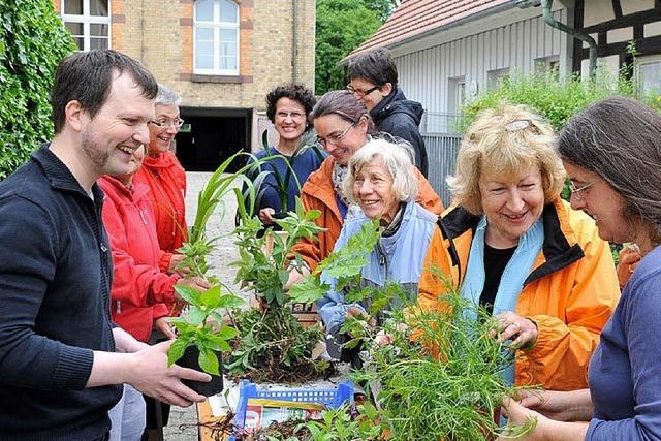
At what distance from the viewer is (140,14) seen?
78.9ft

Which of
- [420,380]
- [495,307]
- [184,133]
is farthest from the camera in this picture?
[184,133]

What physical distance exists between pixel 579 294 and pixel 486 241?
0.35 m

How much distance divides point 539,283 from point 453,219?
365mm

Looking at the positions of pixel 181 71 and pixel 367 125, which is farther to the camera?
pixel 181 71

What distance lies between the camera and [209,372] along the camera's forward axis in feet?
6.33

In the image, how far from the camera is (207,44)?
24750mm

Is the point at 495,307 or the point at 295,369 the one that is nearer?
the point at 495,307

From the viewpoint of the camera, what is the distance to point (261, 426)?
244cm

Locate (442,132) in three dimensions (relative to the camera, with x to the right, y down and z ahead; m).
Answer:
(1.68, -1.32, 12.20)

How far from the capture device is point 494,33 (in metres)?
12.0

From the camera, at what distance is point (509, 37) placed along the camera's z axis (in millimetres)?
11578

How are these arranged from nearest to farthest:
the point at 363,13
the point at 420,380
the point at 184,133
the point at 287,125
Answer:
the point at 420,380 → the point at 287,125 → the point at 184,133 → the point at 363,13

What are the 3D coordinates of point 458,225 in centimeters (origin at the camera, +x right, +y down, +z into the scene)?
(39, 2, 249)

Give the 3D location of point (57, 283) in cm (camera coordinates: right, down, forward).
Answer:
(-64, 15, 190)

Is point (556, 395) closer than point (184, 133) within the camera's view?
Yes

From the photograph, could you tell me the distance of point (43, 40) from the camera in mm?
5551

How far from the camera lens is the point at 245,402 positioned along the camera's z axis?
2.47 metres

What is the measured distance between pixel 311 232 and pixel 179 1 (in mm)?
22995

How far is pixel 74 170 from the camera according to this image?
202 cm

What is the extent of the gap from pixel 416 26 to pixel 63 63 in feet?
43.4

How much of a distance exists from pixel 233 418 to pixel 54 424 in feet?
2.00

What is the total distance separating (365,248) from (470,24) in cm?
1039
